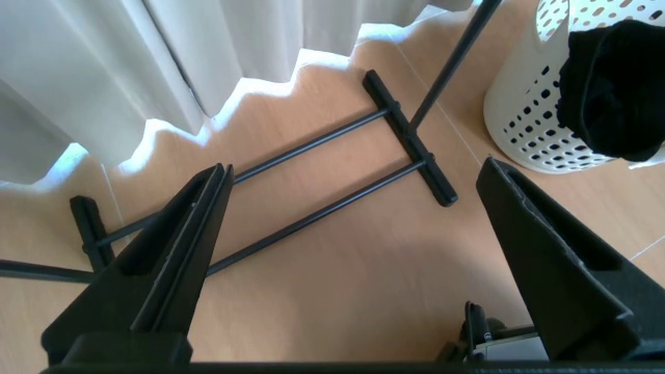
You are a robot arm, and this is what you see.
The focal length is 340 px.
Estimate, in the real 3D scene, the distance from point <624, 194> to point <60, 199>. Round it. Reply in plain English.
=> Best guess: 1.39 m.
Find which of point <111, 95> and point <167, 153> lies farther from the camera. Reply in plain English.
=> I think point <167, 153>.
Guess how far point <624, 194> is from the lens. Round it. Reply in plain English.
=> Roughly 0.87 m.
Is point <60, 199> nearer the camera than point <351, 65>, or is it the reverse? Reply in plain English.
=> Point <60, 199> is nearer.
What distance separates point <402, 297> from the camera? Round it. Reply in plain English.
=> The depth is 0.75 m.
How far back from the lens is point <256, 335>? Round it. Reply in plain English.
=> Roughly 0.71 m.
